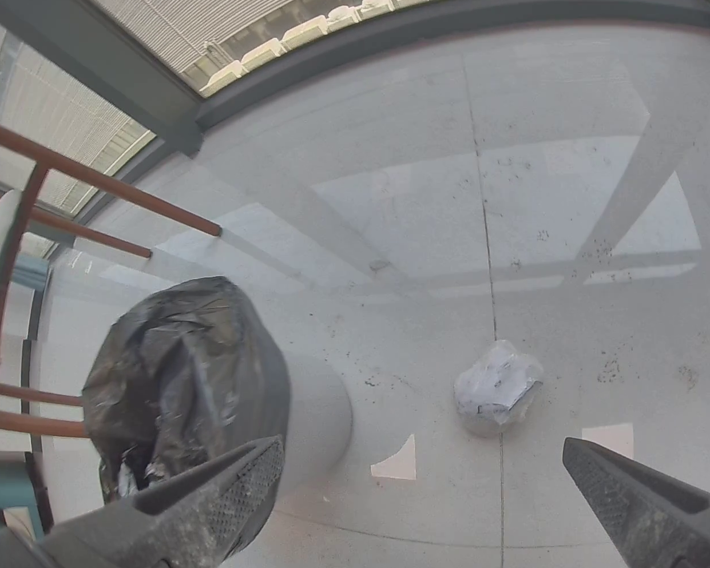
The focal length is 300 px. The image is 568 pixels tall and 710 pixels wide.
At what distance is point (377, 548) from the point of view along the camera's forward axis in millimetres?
332

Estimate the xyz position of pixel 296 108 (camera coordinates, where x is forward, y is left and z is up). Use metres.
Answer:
(0.662, 0.154, 0.413)

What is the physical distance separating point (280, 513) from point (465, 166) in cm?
63.9

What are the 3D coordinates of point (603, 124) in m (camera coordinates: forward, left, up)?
(0.317, -0.360, 0.254)

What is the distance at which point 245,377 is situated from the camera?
237 millimetres

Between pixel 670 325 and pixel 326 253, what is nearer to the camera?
pixel 670 325

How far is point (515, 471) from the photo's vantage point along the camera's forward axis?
277 millimetres

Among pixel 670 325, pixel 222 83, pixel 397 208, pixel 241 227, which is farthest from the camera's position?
pixel 222 83

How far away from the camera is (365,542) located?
34.3 cm

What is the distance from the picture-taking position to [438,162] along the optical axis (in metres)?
0.435

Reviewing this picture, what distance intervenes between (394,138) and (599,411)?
0.517 m

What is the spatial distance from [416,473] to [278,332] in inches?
12.19

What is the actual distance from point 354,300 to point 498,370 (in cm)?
23.5

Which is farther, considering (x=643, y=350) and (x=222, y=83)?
(x=222, y=83)

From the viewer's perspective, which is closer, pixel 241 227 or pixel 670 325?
pixel 670 325

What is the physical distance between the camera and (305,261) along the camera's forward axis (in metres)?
0.510

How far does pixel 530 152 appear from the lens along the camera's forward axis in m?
0.365

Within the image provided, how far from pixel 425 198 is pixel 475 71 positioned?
292 mm

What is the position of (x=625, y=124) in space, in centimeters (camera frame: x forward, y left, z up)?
(29.9, -39.3, 25.7)

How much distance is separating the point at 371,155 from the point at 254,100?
48.7cm

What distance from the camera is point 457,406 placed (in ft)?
1.071

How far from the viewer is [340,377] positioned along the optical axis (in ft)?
1.396

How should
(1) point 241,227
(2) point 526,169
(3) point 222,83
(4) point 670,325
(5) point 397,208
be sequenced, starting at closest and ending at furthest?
(4) point 670,325 → (2) point 526,169 → (5) point 397,208 → (1) point 241,227 → (3) point 222,83
